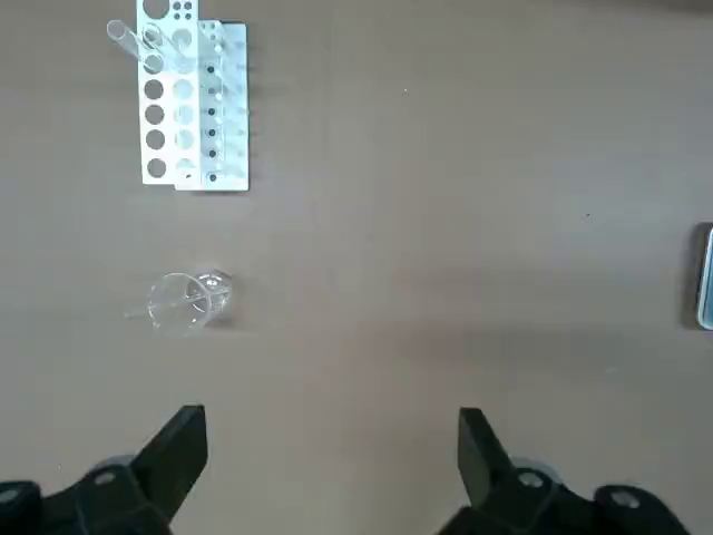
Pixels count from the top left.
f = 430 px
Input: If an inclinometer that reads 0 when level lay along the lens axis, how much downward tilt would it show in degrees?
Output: 85 degrees
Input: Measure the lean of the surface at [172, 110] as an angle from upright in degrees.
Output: 89 degrees
